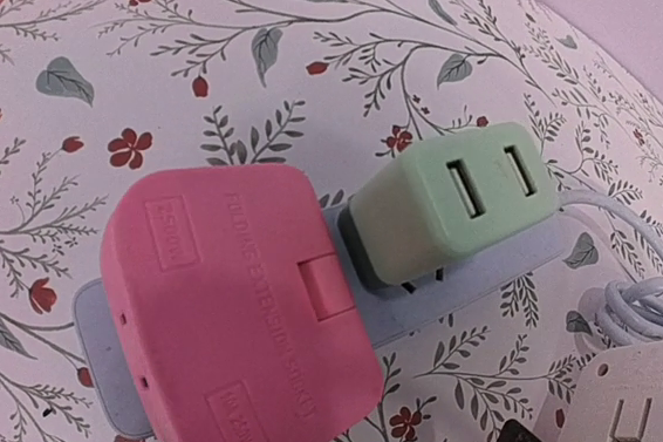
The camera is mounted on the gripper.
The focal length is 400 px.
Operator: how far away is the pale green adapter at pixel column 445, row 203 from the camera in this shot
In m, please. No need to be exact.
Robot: about 0.08 metres
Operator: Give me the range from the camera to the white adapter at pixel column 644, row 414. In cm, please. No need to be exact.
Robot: about 11 centimetres
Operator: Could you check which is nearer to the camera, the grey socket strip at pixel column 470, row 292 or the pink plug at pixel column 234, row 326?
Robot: the pink plug
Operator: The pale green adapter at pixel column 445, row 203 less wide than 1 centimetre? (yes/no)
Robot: no
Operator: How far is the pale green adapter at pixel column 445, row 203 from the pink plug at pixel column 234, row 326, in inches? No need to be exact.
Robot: about 2 inches
